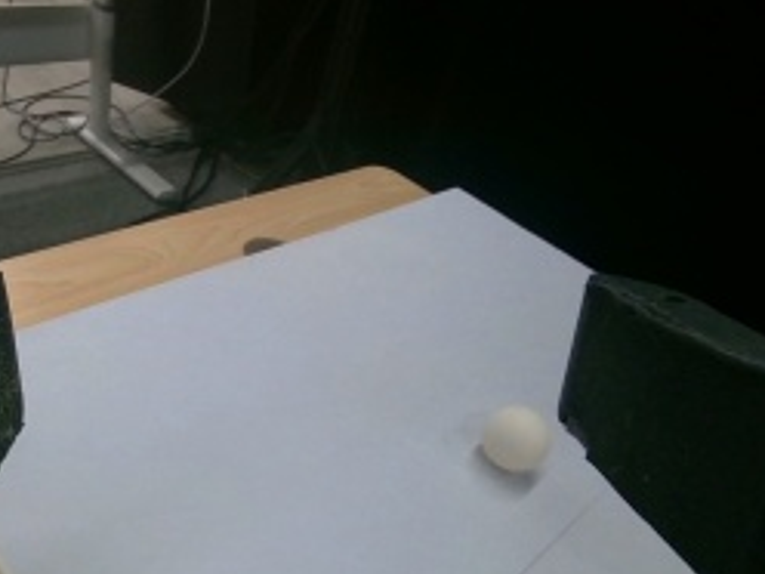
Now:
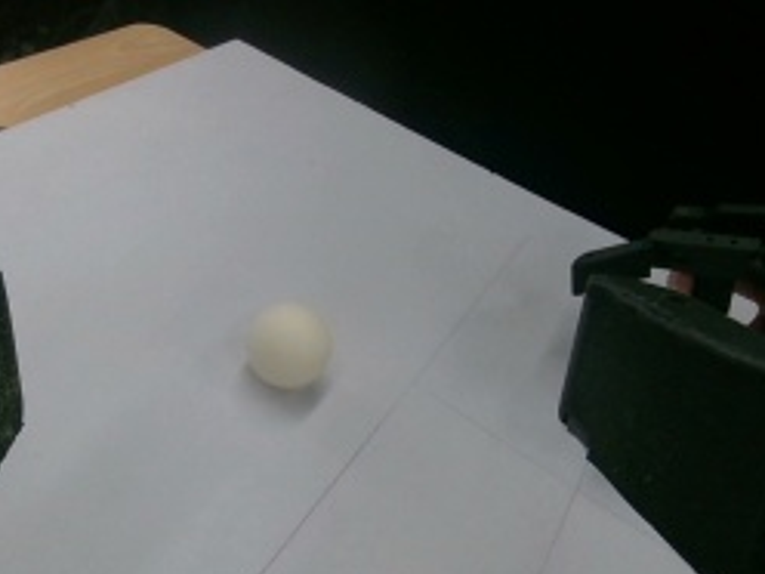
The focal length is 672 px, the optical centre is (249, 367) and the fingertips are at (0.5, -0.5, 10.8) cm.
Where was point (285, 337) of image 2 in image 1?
[514, 431]
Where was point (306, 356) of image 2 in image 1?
[532, 446]
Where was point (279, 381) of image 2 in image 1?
[505, 464]
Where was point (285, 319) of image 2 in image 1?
[515, 417]
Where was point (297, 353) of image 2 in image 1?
[524, 443]
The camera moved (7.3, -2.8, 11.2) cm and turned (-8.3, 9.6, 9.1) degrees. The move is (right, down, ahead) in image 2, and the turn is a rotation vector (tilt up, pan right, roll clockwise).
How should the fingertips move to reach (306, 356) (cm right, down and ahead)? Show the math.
In image 1: (532, 446)
Lens distortion: small
Without the rotation = (532, 446) rotated by (8.3, -9.6, -9.1) degrees = (408, 312)
Shift in x = 408 - 306 = 102 px
Pixels from centre = 408 - 249 = 159 px
Depth = (focal length × move right - pixels from centre × move ahead) / shift = (672 × 7.3 - 159 × 11.2) / 102 = (4905.6 - 1780.8) / 102 = 3124.8 / 102 = 30.6 cm
Right of the camera = (x - centre x) × depth / focal length = (306 - 249) × 30.6 / 672 = 2.6 cm
Down from the camera = (y - centre y) × depth / focal length = (356 - 367) × 30.6 / 672 = -0.5 cm
Offset = (right, down, depth) - fingertips = (2.6, -0.5, 30.6) - (0.5, -0.5, 10.8) = (2.1, 0.0, 19.8) cm
Between the fingers? no
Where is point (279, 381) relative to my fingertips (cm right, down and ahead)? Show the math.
In image 1: (505, 464)
Lens distortion: small
Without the rotation = (505, 464) rotated by (8.3, -9.6, -9.1) degrees = (386, 333)
Shift in x = 386 - 279 = 107 px
Pixels from centre = 386 - 249 = 137 px
Depth = (focal length × move right - pixels from centre × move ahead) / shift = (672 × 7.3 - 137 × 11.2) / 107 = (4905.6 - 1534.4) / 107 = 3371.2 / 107 = 31.5 cm
Right of the camera = (x - centre x) × depth / focal length = (279 - 249) × 31.5 / 672 = 1.4 cm
Down from the camera = (y - centre y) × depth / focal length = (381 - 367) × 31.5 / 672 = 0.7 cm
Offset = (right, down, depth) - fingertips = (1.4, 0.7, 31.5) - (0.5, -0.5, 10.8) = (0.9, 1.2, 20.7) cm
Between the fingers? no
